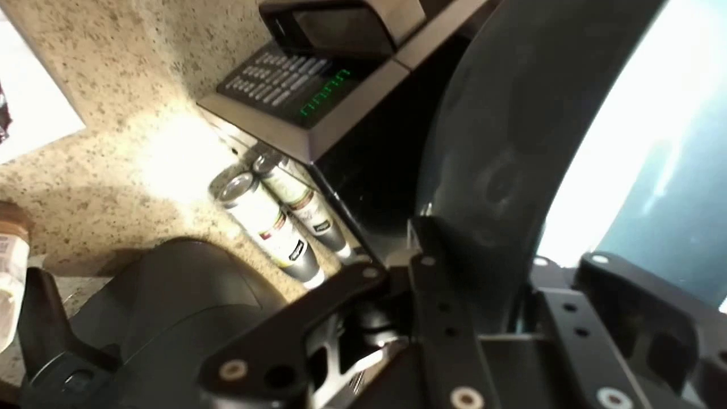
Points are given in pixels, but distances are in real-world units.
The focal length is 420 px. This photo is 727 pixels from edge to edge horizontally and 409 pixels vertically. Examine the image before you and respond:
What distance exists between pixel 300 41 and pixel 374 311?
0.328 metres

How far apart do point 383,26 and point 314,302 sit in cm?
22.5

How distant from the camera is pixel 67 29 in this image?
0.374m

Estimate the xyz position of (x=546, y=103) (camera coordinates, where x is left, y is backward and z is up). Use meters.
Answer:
(-0.043, -0.101, 0.025)

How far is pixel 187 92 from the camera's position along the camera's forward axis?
45.0 centimetres

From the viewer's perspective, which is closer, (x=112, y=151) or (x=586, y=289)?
(x=586, y=289)

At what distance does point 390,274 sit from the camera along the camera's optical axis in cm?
12.7

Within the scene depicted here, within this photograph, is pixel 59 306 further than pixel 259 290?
No

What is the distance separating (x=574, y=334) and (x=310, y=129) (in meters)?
0.202

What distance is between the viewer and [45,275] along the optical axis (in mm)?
380

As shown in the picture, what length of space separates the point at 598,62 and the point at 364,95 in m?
0.180

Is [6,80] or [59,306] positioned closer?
[6,80]

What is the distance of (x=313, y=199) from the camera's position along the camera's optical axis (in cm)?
51.4

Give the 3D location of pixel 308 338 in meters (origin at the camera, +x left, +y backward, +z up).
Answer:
(0.013, -0.095, -0.030)

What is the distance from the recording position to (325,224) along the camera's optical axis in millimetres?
535

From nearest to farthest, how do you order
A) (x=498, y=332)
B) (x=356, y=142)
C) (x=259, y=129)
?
(x=498, y=332) < (x=356, y=142) < (x=259, y=129)

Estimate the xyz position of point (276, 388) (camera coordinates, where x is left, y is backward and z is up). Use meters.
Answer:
(0.018, -0.085, -0.037)

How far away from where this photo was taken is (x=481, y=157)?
11.7 cm

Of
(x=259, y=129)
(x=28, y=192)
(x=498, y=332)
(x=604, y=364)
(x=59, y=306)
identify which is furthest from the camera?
(x=28, y=192)

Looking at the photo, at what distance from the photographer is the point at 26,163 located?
15.19 inches

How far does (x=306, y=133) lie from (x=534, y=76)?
173 mm

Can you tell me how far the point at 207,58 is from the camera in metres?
0.454

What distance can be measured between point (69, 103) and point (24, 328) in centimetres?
18.2
